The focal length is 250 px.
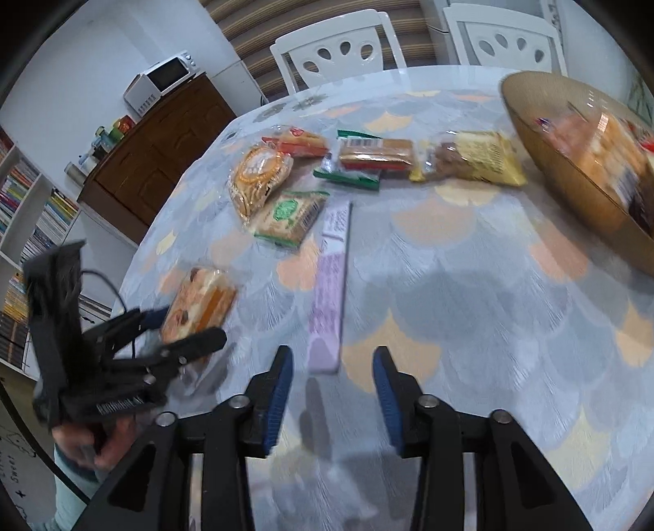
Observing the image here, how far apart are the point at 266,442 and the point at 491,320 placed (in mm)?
132

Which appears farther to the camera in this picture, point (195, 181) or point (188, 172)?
point (188, 172)

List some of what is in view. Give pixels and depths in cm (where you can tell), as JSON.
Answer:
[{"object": "tablecloth", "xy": [470, 286], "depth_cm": 13.8}, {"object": "chairs", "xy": [339, 45]}, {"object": "long flat packet", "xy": [329, 294], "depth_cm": 17.3}]

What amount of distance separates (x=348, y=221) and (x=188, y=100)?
1.69 metres

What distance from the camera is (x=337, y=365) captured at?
149 mm

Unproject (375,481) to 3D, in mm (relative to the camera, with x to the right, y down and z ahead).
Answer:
(26, 106, 107)

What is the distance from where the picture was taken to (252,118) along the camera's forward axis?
1.628 ft

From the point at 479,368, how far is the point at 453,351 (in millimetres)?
18

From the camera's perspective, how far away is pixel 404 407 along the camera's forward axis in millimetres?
76

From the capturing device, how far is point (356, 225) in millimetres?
195

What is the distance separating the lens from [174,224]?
13.20 inches

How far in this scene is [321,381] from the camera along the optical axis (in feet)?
0.48

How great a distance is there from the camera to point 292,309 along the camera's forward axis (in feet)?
0.59

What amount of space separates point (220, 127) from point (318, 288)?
179.1 cm

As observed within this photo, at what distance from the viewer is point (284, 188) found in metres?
0.25

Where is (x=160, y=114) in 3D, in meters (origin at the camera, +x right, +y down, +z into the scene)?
(-0.947, -0.984, 0.919)

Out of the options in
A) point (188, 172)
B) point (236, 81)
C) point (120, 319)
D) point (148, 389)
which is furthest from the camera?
point (236, 81)

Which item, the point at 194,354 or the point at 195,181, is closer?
the point at 194,354
